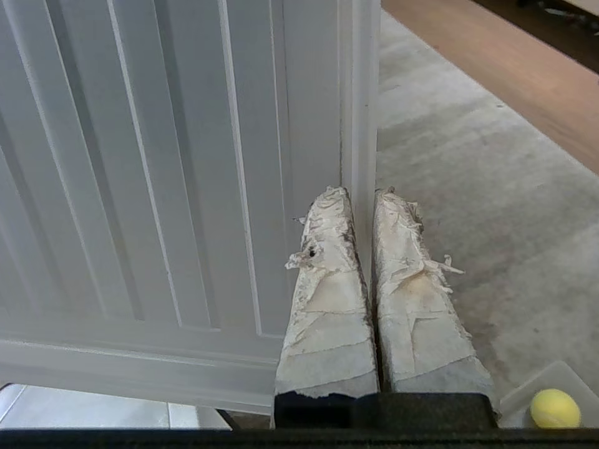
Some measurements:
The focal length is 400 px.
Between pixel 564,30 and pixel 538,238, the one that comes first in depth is pixel 538,238.
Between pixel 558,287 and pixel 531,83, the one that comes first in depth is pixel 558,287.
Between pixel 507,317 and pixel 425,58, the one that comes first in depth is pixel 507,317.
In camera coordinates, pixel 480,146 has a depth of 0.980 m.
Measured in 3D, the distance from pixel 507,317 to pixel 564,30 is 1.059 m.
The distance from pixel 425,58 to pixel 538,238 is 0.720 m.
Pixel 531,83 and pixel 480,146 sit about 0.321 m from each other.
